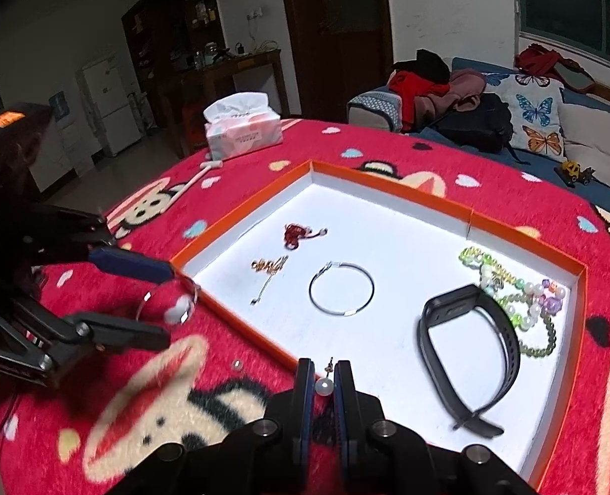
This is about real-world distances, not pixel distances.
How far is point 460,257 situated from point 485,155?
113.7 cm

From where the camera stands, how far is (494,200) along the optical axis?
29.7cm

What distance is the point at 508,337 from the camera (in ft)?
0.540

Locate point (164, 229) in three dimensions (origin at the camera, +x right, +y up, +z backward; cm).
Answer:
(-17.3, 2.6, -35.1)

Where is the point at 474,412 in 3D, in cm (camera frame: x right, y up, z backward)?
(9.0, -8.5, -12.6)

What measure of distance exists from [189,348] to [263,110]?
0.411 metres

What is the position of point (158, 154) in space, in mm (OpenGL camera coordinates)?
(-1600, 1062, -3006)

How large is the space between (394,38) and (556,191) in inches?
73.57

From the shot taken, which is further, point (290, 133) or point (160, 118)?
point (160, 118)

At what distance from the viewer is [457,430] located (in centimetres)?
13.7

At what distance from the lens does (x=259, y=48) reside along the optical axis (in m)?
2.290

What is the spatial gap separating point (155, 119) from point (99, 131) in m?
0.892

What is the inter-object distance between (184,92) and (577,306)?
2872 millimetres

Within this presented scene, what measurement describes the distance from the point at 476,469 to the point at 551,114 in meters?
1.730

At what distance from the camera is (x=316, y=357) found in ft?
0.629

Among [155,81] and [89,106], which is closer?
[89,106]

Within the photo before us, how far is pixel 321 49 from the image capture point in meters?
2.154

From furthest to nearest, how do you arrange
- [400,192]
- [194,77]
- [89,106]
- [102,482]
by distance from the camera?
[89,106], [194,77], [400,192], [102,482]

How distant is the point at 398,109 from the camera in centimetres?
120.3

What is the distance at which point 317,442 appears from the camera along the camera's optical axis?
0.148 metres

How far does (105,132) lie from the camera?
3298 millimetres

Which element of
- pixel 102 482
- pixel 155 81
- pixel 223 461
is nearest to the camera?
pixel 223 461

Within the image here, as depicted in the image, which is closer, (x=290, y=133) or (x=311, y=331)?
(x=311, y=331)
